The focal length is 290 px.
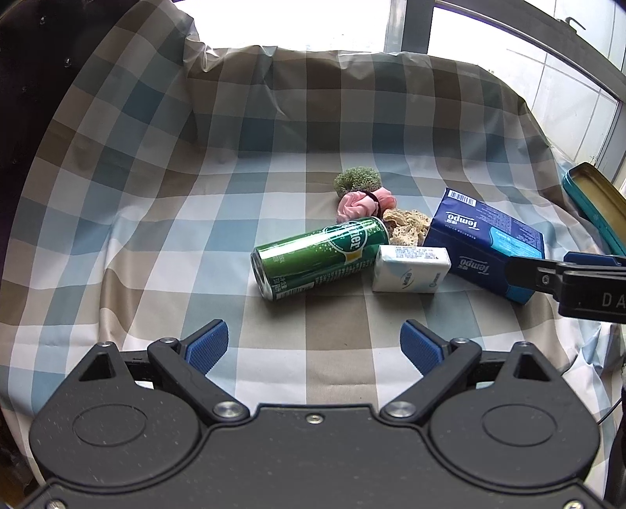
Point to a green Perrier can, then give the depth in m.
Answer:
[321,257], 0.278 m

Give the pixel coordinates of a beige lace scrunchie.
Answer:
[407,226]

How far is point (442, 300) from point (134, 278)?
1.175 feet

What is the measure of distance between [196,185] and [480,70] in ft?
2.020

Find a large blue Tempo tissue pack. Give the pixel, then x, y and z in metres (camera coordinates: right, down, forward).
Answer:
[485, 239], at (0.188, -0.018, 0.285)

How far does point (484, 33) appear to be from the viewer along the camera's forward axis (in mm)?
2257

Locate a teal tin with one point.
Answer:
(599, 204)

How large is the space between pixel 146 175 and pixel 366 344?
0.431 metres

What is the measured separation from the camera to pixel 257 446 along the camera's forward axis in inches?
1.90

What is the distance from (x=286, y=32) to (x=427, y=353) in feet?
2.534

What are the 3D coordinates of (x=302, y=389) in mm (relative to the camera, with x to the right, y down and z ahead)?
(-12, 115, 233)

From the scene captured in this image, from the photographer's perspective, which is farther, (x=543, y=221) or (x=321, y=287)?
(x=543, y=221)

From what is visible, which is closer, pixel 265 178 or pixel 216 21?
pixel 265 178

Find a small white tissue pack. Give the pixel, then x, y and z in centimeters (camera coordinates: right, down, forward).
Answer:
[410,268], at (9.1, 1.3, 27.3)

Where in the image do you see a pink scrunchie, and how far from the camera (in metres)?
(364,204), 0.338 metres

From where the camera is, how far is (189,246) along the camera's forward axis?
345 mm

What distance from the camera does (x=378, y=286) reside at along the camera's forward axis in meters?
0.297

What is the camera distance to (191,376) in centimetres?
7.2

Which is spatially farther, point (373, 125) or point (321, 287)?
point (373, 125)

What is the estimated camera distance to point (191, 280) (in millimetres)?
308

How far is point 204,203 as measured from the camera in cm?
41.1

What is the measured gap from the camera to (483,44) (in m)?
2.313

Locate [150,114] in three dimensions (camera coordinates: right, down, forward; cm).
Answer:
(-28.4, -24.1, 39.9)
